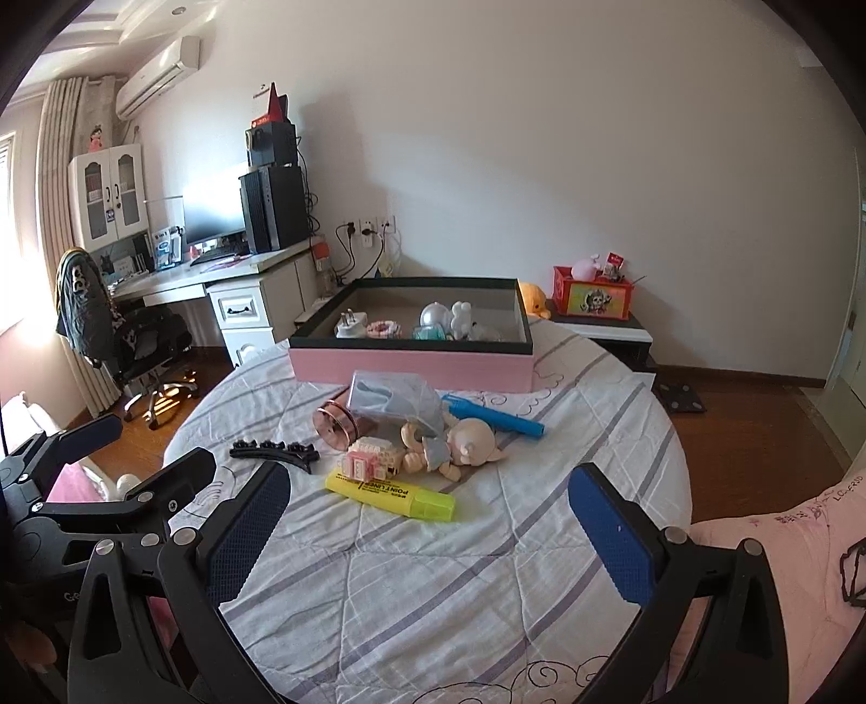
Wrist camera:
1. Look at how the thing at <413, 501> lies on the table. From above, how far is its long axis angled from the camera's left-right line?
Approx. 19°
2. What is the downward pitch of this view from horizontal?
Approx. 28°
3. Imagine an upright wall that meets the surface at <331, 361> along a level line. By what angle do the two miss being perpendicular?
Approx. 88°
